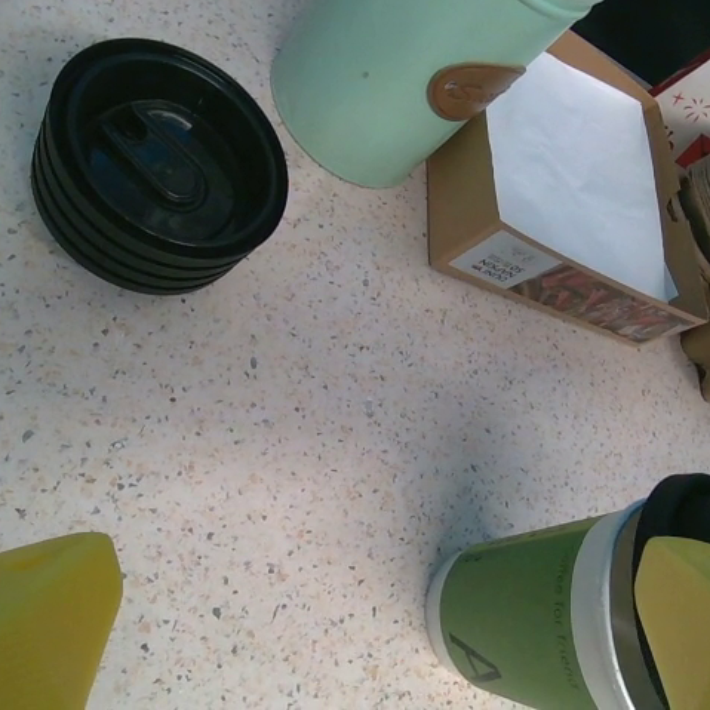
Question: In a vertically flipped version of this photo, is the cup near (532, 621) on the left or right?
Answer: right

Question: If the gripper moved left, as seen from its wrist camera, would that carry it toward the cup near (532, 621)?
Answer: no

